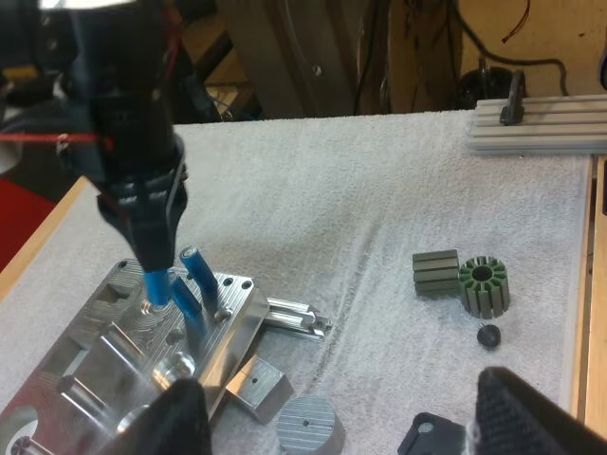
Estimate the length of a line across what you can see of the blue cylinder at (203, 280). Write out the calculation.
Actual span: about 6.3 cm
Opposite edges: (187, 247), (217, 307)
Apparent span = sqrt((217 - 187)^2 + (307 - 247)^2) = 67 px
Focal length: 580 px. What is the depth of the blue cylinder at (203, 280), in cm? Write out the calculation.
Distance = focal length * actual span / apparent span = 580 * 6.3 / 67 = 54.5 cm
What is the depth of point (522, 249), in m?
0.55
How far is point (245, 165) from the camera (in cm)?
78.8
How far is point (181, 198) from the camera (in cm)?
37.8
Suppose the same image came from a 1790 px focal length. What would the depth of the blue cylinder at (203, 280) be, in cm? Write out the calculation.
Distance = focal length * actual span / apparent span = 1790 * 6.3 / 67 = 168.3 cm
